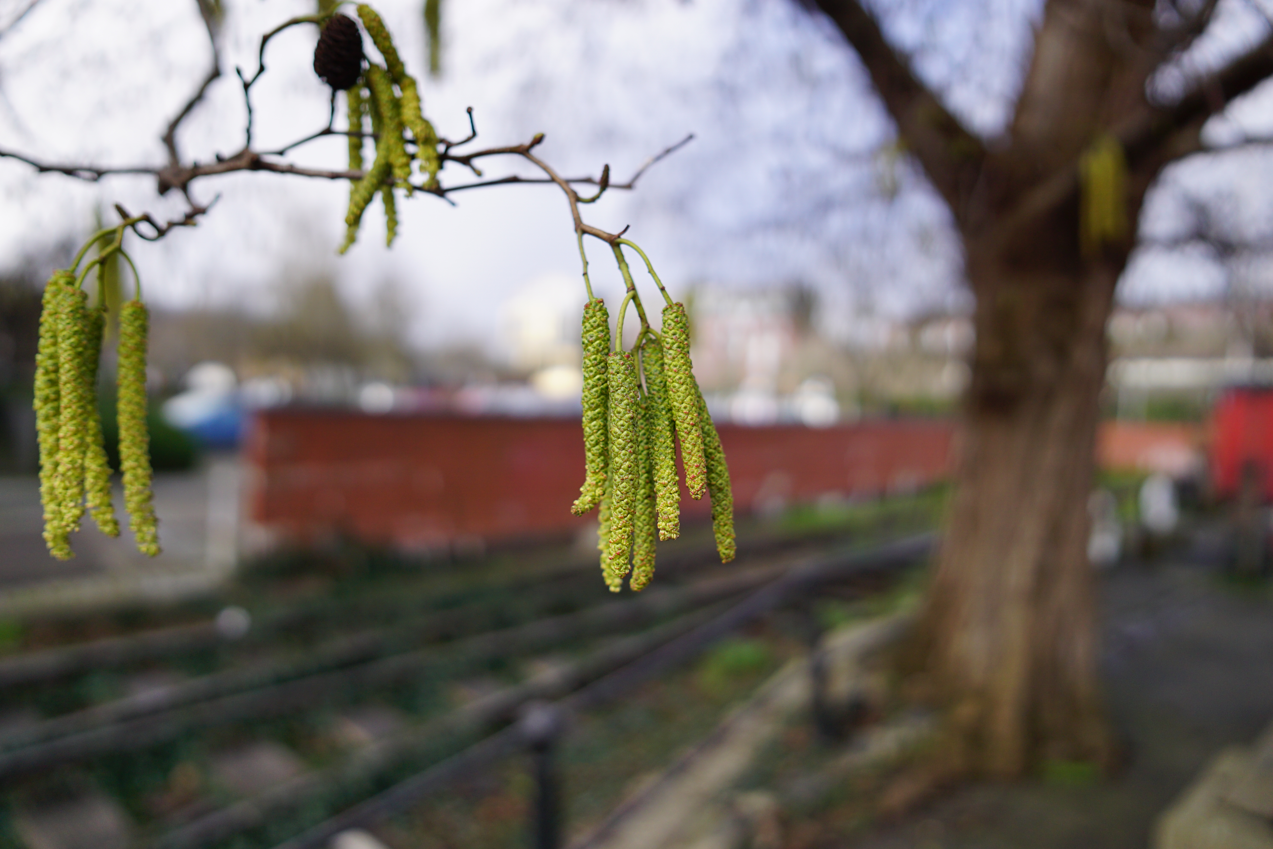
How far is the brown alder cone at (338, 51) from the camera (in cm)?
25.8
